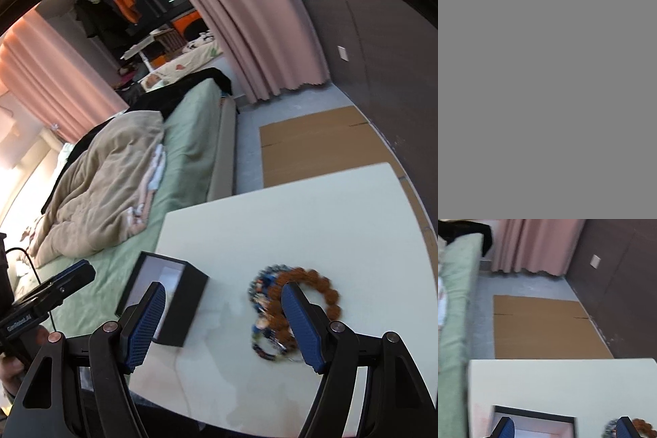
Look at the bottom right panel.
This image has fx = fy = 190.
<question>Camera distance of the white table at (563, 384)? (in cm) Use a full sentence.</question>
<answer>Along the camera's viewing axis, the white table at (563, 384) is 32.9 cm out.</answer>
<question>Where along the depth axis is point (645, 241), counting from the camera? (in cm) Tell me briefly.</question>
<answer>From the lens, point (645, 241) is about 90.8 cm away.</answer>
<question>distance from camera to point (542, 309)? (in cm) Tell me briefly.</question>
<answer>The distance from the camera to point (542, 309) is 135.2 cm.</answer>
<question>I'd like the distance from the camera to point (511, 367). (in cm) Tell me briefly.</question>
<answer>By my estimate, point (511, 367) is 33.1 cm from the camera.</answer>
